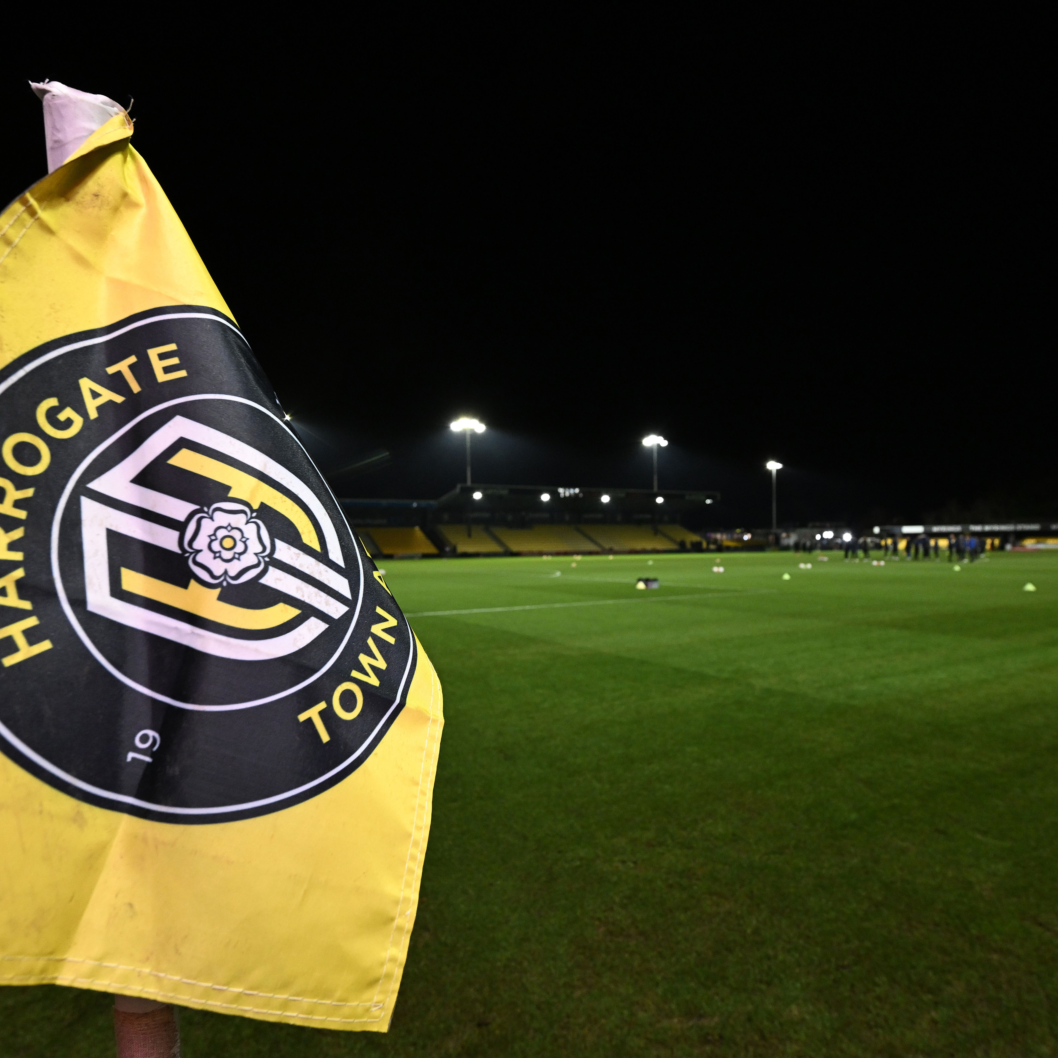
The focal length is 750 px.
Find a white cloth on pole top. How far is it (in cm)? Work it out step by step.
Pixel: (70, 117)
Endpoints: (47, 170), (87, 92)
Size in the image = sqrt((87 - 47)^2 + (170 - 92)^2) = 88 px
Real size: about 4.2 cm
Depth = focal length * real size / size in the image = 750 * 4.2 / 88 = 35.8 cm
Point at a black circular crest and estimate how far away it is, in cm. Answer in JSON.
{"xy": [154, 577], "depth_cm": 36.0}
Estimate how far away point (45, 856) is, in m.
0.341
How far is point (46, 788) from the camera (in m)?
0.342
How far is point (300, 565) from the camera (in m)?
0.376
